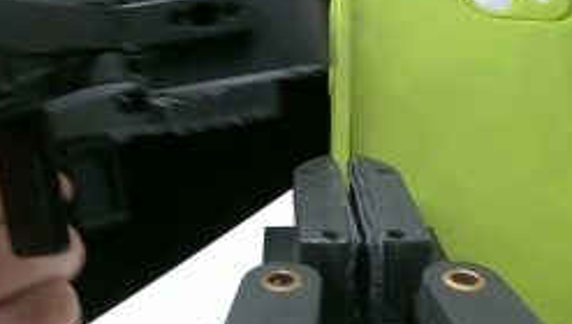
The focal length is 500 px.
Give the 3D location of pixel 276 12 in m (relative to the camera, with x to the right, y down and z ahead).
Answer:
(-0.002, -0.031, 0.106)

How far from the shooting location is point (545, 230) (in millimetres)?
118

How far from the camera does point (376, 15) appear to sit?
15.0 centimetres

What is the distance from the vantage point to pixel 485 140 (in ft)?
0.430

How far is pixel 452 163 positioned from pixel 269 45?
0.054 metres

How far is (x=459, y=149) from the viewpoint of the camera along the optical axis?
0.419 ft

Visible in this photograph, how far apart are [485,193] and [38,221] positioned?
11.2 centimetres

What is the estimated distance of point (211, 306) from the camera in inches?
16.01

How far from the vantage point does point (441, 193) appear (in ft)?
0.388

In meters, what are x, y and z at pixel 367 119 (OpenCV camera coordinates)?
(0.021, -0.011, 0.128)

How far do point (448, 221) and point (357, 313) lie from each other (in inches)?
1.88

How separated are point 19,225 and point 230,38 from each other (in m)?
0.073

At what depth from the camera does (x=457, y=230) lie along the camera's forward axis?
11.3 cm

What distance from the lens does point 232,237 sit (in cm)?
52.5

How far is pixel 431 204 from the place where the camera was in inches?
4.54

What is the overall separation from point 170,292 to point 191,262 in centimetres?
5.0

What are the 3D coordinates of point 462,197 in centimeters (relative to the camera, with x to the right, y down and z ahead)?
(4.2, 0.9, 11.9)
